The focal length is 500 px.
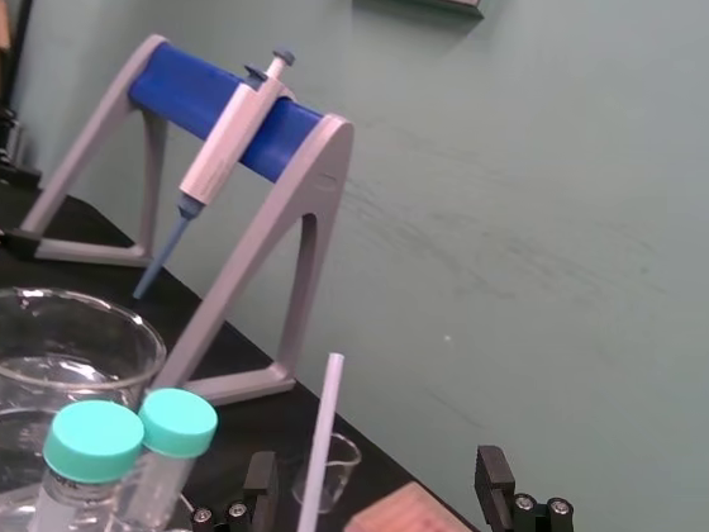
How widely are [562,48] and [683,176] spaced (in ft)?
0.73

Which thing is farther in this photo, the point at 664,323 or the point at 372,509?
the point at 664,323

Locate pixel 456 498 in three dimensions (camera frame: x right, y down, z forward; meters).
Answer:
(0.148, 0.339, 0.710)

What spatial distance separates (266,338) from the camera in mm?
933

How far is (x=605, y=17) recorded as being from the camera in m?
0.63

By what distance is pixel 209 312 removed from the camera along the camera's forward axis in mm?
390

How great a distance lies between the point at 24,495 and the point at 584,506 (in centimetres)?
62.9

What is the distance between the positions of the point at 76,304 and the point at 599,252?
57.6 centimetres

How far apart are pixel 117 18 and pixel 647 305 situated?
1321mm

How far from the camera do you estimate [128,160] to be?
121.9 cm

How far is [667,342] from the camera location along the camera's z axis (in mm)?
576

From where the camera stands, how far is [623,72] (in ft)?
2.02

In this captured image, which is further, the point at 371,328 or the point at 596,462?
the point at 371,328

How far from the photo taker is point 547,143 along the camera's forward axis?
662 millimetres

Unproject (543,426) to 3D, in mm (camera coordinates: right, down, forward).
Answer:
(249, 211, 647)

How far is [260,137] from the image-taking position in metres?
0.43

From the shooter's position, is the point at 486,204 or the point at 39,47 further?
the point at 39,47
